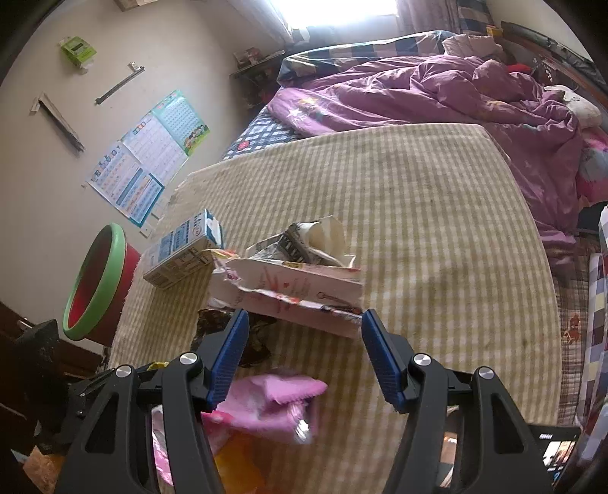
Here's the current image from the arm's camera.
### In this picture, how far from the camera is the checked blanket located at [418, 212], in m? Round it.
The camera is 0.20 meters from the checked blanket located at [418, 212].

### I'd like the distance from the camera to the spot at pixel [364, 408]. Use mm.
I'd estimate 133 millimeters.

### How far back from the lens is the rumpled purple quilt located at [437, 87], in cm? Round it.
Depth: 63 centimeters.

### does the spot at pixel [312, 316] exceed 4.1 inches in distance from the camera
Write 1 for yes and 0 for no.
1

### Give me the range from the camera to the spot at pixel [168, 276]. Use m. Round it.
It's about 0.25 meters away.

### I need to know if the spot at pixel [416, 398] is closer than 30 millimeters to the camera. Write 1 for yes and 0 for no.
0

